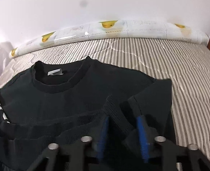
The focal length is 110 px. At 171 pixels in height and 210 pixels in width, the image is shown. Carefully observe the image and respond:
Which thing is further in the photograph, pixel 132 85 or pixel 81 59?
pixel 81 59

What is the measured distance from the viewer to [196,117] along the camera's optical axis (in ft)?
0.447

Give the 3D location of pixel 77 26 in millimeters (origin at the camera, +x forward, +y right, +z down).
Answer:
(375, -112, -222)

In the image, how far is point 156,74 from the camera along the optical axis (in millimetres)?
220

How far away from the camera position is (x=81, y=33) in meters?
0.360

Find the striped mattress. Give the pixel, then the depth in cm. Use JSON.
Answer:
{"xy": [202, 93], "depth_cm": 16.2}

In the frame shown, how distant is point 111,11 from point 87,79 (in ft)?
0.905

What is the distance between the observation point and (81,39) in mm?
367

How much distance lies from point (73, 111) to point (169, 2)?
43.8 centimetres

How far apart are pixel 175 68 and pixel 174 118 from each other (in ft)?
0.421

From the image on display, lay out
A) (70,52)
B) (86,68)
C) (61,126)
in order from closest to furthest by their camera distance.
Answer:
1. (61,126)
2. (86,68)
3. (70,52)

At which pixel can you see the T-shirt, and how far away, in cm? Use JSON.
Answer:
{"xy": [63, 99], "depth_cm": 20.1}

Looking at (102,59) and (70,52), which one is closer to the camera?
(102,59)

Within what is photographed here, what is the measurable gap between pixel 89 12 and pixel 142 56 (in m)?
0.257

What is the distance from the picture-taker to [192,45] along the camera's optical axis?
0.281 metres

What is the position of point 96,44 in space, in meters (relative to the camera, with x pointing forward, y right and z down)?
(0.344, -0.032, -0.132)

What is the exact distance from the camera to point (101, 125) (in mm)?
95

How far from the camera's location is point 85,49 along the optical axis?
333mm

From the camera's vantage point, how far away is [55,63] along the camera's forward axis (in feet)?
1.022
